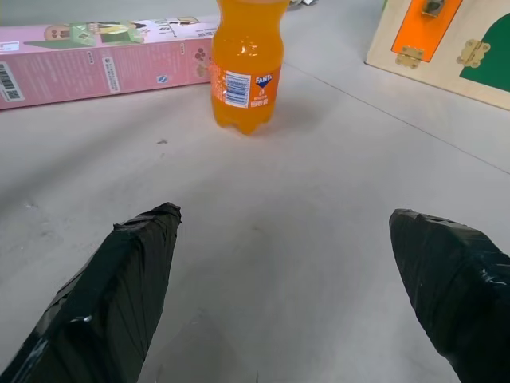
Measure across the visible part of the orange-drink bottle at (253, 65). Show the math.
Actual size ≈ 5.1 cm
Edge pixels: (213, 61), (280, 68)
Size in pixels = √((280 - 213)² + (68 - 61)²) = 67 px
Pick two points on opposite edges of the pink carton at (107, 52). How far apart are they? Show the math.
Actual size ≈ 6.9 cm
Edge pixels: (106, 22), (110, 94)
Size in pixels = √((110 - 106)² + (94 - 22)²) = 72 px
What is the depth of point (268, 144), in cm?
26.1
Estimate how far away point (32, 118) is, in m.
0.26
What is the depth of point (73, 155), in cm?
23.4
